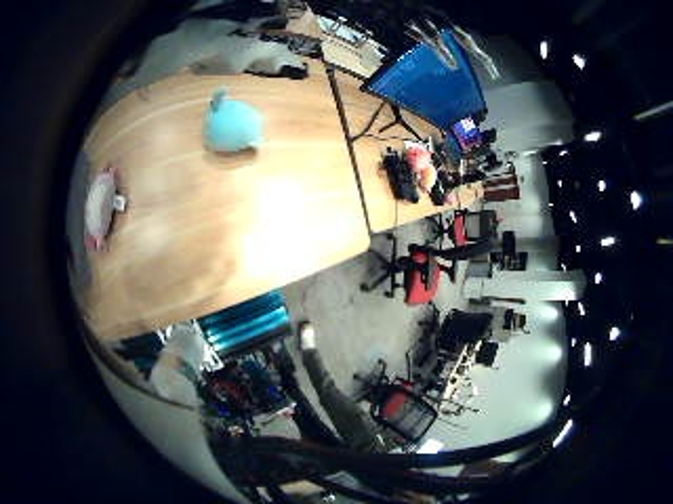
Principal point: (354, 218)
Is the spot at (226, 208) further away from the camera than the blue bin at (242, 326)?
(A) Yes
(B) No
B
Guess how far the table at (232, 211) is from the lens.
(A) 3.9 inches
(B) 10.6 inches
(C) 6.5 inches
B
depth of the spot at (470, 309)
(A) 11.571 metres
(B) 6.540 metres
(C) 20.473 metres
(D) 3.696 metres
D
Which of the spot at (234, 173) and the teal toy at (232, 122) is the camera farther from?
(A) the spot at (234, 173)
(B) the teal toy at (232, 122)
A
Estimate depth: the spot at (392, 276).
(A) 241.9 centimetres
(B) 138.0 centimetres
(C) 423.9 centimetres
B
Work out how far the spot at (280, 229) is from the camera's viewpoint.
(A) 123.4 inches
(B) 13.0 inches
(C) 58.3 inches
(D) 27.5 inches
B
